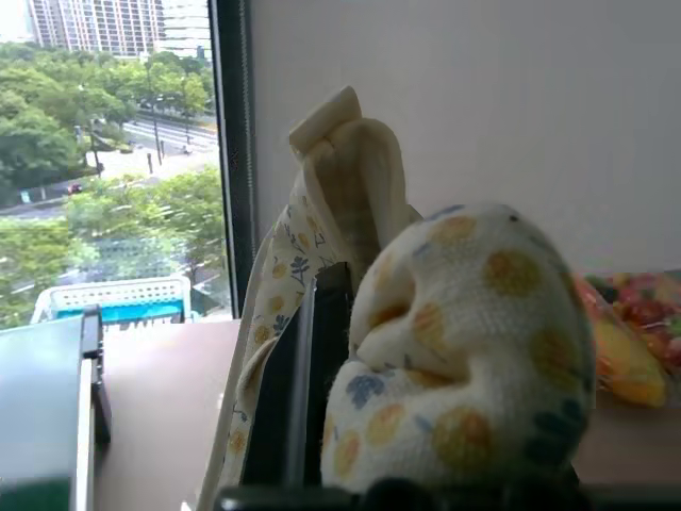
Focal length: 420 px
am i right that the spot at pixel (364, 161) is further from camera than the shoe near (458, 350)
yes
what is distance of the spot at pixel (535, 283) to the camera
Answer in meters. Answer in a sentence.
Measured from the camera, the spot at pixel (535, 283) is 0.063m away.
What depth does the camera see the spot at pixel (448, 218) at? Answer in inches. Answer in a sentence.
Along the camera's viewing axis, the spot at pixel (448, 218) is 3.0in out.
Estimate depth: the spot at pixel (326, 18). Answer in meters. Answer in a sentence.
In this image, the depth of the spot at pixel (326, 18) is roughly 0.504m.
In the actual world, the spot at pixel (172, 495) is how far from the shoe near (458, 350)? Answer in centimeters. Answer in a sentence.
Measured point to point, the spot at pixel (172, 495) and the shoe near (458, 350) are 33.8cm apart.
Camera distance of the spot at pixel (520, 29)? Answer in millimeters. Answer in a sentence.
In this image, the depth of the spot at pixel (520, 29) is roughly 555mm.
